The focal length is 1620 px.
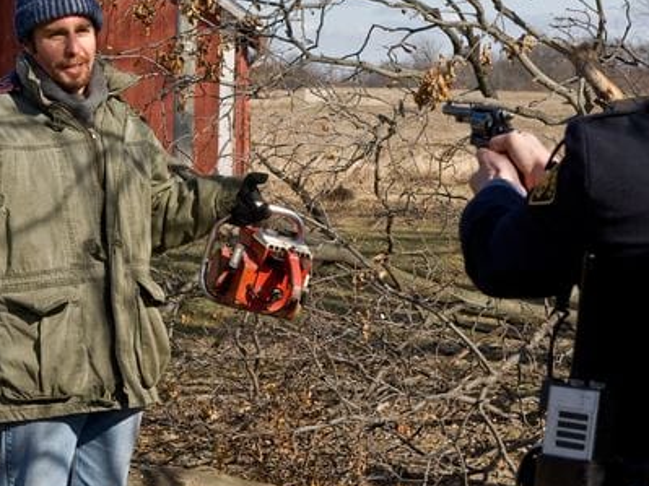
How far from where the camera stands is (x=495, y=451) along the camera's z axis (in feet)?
20.1

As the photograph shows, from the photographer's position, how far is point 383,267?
6.31m

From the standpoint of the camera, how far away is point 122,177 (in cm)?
396

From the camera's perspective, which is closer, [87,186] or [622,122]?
[622,122]

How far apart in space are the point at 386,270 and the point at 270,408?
28.3 inches

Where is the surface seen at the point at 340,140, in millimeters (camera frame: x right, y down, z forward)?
(63, -399, 6341)

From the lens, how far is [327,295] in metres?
6.73

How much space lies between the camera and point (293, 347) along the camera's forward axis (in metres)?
6.17

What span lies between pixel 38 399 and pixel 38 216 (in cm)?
43

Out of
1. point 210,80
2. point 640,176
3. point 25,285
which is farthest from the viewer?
point 210,80

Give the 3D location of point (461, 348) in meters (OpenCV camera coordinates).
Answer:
(0.56, 0.44, 6.70)

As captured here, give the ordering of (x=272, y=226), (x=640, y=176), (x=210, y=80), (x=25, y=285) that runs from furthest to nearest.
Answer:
(x=210, y=80), (x=272, y=226), (x=25, y=285), (x=640, y=176)

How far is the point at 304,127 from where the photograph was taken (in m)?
6.40

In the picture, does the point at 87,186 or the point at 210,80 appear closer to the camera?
the point at 87,186

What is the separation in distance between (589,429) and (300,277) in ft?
6.42

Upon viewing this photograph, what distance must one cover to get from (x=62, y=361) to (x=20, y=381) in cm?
11

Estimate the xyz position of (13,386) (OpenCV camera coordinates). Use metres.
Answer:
(-0.72, 0.33, 3.76)

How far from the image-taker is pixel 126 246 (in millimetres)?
3936

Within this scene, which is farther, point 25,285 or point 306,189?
point 306,189

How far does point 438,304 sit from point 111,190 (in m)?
2.97

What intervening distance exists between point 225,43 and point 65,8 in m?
2.38

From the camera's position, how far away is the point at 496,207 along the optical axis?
235 centimetres

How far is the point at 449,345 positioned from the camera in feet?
22.2
